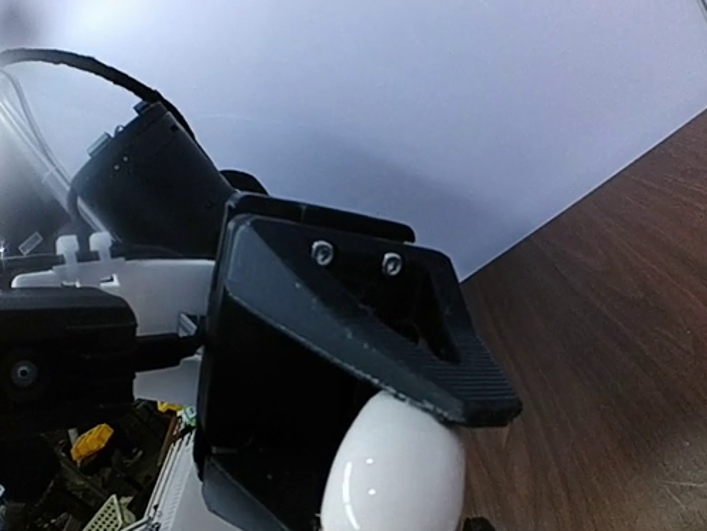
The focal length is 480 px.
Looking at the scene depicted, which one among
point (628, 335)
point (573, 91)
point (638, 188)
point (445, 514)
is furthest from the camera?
point (573, 91)

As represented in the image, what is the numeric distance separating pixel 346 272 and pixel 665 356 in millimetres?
350

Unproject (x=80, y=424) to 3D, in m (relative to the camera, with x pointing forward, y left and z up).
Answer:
(0.110, 0.074, -0.041)

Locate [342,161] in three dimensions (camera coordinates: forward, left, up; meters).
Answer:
(0.680, 0.017, 0.148)

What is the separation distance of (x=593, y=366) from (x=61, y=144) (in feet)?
2.591

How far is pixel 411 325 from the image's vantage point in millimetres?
134

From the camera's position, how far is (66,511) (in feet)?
8.398

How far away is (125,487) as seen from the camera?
115.26 inches

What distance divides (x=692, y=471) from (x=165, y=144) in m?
0.369

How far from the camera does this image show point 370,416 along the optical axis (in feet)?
0.271

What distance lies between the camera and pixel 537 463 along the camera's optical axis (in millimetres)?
358

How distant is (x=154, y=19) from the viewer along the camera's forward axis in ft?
1.950

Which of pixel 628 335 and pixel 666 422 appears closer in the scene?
pixel 666 422

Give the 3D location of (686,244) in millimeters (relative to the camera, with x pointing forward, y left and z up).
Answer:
(419, -345, 26)

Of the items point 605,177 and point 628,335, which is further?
point 605,177

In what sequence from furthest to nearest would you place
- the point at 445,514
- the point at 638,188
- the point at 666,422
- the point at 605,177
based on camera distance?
1. the point at 605,177
2. the point at 638,188
3. the point at 666,422
4. the point at 445,514

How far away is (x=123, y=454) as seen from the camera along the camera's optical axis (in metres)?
3.126

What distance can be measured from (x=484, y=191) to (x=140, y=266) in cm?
62.5

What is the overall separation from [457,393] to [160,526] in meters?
0.818

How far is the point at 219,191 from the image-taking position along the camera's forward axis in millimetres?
202

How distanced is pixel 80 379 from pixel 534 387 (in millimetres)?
413

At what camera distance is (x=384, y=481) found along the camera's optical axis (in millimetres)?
70

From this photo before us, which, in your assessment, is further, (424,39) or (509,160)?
(509,160)
